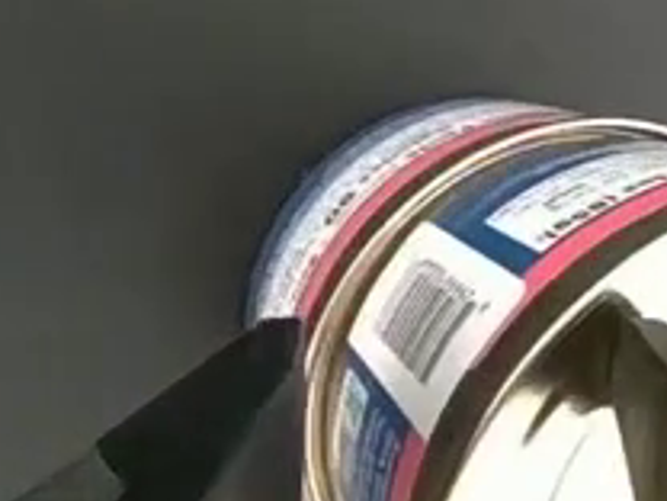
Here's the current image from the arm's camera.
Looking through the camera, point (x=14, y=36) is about 15.5cm away.
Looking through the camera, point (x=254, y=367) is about 9.2cm away.
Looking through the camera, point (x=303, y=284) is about 15.0cm away.
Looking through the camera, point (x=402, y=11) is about 17.2cm away.
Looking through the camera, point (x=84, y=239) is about 16.7cm away.
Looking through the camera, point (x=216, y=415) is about 8.2cm away.
